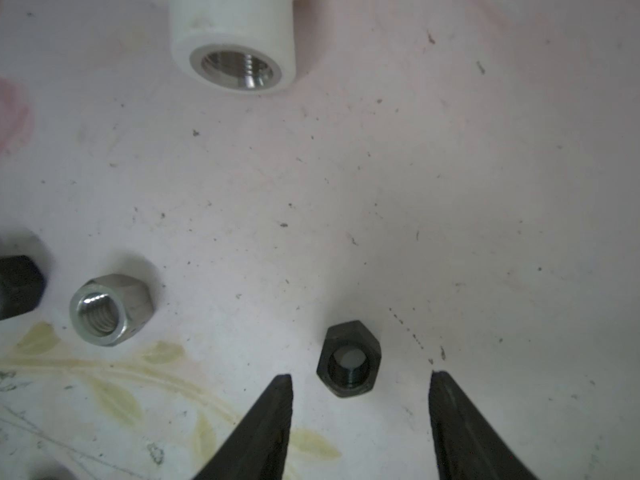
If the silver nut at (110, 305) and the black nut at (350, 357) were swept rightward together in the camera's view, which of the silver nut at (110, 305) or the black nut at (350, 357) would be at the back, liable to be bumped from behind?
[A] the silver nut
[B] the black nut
[A] the silver nut
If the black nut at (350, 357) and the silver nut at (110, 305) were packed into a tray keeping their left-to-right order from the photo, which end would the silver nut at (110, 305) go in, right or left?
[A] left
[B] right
[A] left
